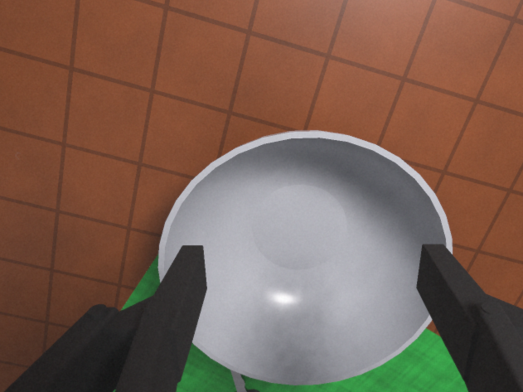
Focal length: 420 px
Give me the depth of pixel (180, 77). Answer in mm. 238 mm
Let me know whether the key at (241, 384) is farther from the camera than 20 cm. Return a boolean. True
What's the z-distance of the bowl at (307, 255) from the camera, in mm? 275 mm
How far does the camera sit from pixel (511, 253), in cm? 27.6 cm
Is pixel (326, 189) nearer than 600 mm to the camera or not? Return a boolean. True
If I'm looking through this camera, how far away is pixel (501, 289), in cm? 28.7 cm
